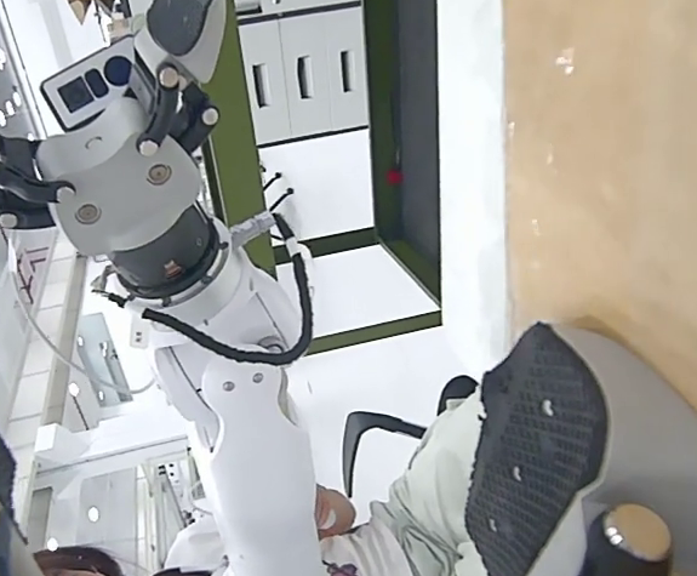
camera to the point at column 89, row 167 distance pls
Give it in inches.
9.8 inches.
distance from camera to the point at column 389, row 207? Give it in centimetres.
114.2 centimetres.
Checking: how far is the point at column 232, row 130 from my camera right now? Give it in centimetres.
63.6 centimetres.
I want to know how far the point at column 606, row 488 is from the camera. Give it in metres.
0.077 metres.
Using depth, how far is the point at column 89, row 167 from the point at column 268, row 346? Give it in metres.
0.147 metres.
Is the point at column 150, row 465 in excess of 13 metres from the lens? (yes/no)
No.
